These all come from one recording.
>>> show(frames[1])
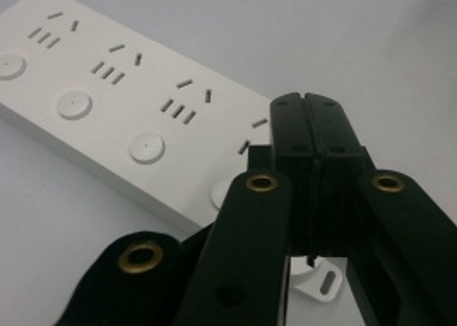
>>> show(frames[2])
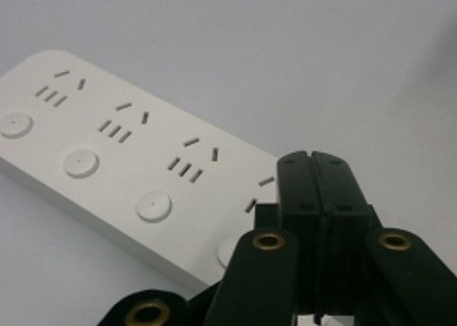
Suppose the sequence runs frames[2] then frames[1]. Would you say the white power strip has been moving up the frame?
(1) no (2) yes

2

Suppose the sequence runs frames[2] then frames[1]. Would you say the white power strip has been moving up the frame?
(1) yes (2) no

1

